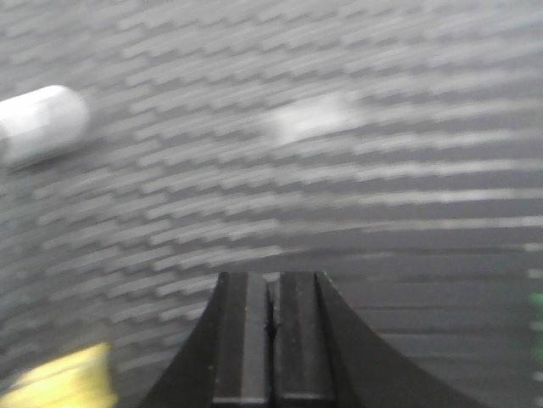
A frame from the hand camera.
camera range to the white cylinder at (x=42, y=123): 224 mm
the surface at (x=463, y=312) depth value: 241 mm
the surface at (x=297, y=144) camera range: 251 mm
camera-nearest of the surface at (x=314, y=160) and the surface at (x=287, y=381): the surface at (x=287, y=381)
